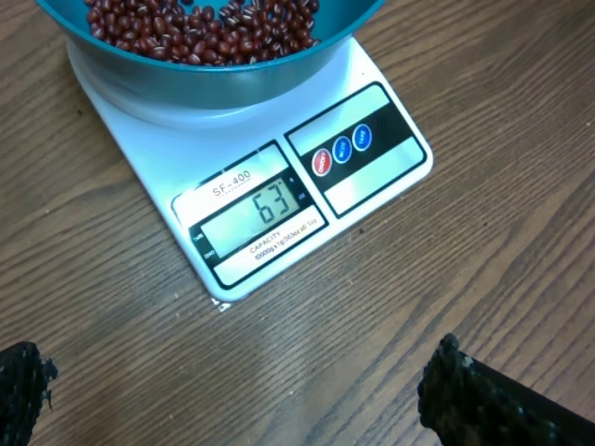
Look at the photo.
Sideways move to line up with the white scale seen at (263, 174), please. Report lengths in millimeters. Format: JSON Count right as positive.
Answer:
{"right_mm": 12}
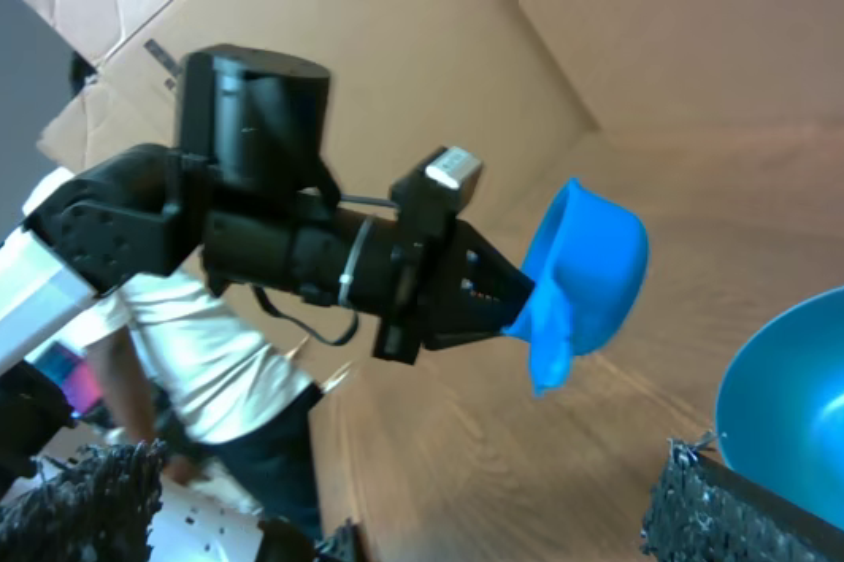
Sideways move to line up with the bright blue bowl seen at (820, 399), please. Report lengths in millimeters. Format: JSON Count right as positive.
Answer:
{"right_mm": 264}
